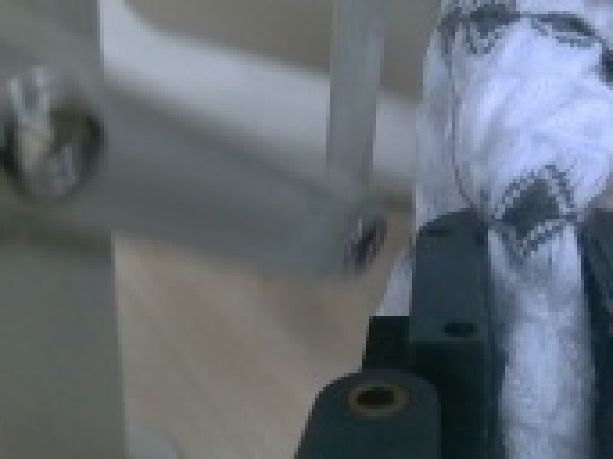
The camera's distance to pixel (241,141) comes out to 0.089 m.
Pixel (105,267) appears at a camera distance of 0.081 m.
The depth of pixel (564,349) is 0.082 m.
Pixel (338,320) and pixel (241,141) sit about 0.075 m from each other.
The camera's distance to pixel (410,389) comes out to 0.071 m.
